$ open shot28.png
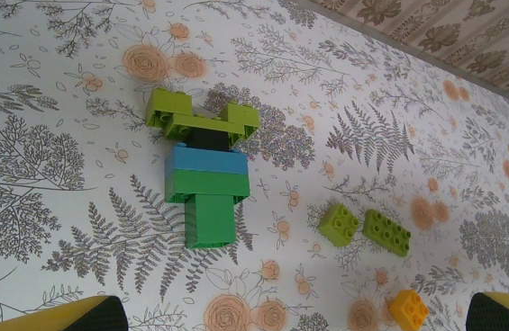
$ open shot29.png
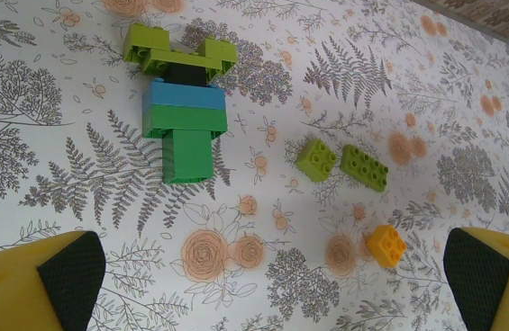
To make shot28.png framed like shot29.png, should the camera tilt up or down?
down
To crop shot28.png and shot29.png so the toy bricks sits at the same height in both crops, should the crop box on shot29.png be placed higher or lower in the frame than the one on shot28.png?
higher
